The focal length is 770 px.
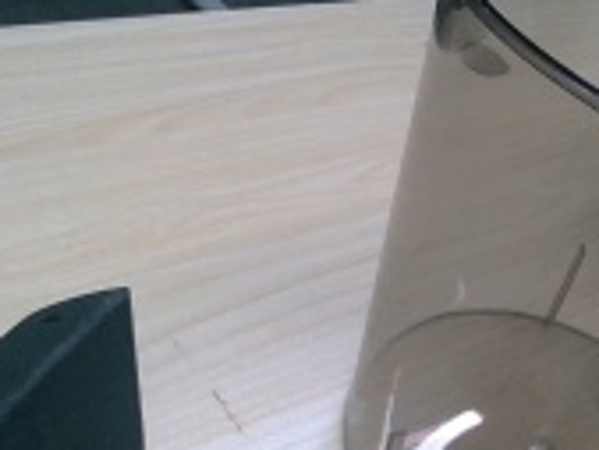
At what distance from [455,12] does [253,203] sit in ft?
0.69

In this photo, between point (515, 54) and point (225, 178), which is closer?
point (515, 54)

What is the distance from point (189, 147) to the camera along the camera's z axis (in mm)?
375

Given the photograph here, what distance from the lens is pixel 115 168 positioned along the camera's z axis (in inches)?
13.85

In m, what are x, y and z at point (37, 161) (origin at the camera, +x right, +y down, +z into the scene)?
(-0.111, -0.027, 0.347)

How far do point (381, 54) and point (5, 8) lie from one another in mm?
1659

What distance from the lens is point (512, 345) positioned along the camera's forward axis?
15.3 cm

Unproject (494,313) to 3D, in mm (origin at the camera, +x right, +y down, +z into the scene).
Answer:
(40, 18, 153)

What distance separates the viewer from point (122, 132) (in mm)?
374

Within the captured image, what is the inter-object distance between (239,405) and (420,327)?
0.331ft

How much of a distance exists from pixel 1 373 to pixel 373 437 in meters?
0.16

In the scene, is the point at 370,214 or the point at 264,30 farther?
the point at 264,30

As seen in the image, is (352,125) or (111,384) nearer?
(111,384)

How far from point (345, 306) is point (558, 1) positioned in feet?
0.47

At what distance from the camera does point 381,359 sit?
20.4 centimetres

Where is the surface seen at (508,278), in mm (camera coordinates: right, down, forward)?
(41, 10, 147)

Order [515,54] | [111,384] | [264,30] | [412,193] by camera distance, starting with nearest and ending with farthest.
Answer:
[111,384]
[515,54]
[412,193]
[264,30]

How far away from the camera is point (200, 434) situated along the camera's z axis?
0.809 feet

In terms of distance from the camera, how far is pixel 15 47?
1.376ft

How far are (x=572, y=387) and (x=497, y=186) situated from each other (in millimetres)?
43

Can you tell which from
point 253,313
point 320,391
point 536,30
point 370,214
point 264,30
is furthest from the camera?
point 264,30

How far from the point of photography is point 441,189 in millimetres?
159

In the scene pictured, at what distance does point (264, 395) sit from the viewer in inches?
10.37
